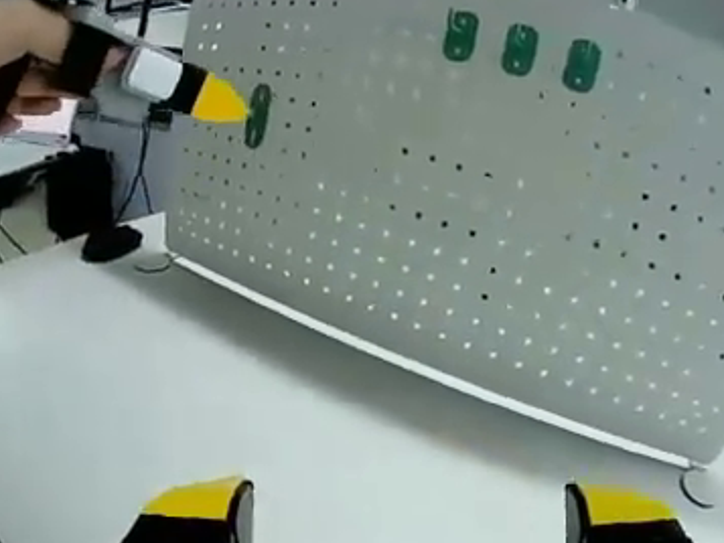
Pixel column 424, row 244 appears at a camera distance of 0.38 m.
Pixel column 384, row 144 appears at a camera distance of 0.37 m.
Pixel column 325, row 319 appears at a camera distance of 0.46 m.
Pixel column 530, row 169 appears at a camera distance of 0.32 m.
